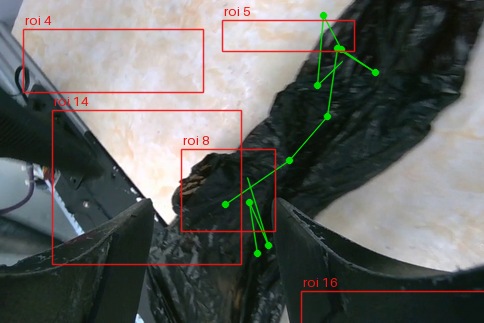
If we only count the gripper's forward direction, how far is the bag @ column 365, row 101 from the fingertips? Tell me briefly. Close to 89 mm.
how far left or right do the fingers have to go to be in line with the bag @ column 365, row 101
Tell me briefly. 110 mm to the right or so.
